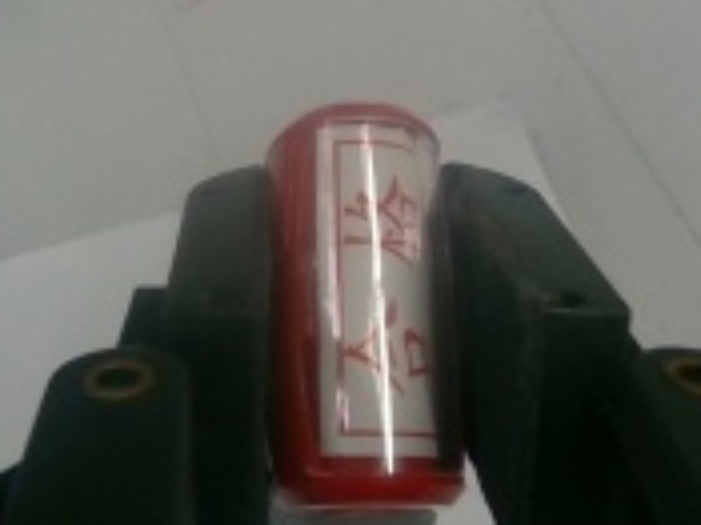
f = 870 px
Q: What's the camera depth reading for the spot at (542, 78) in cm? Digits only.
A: 21.1
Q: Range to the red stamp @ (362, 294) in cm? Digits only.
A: 8.7
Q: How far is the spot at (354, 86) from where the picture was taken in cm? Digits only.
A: 20.6
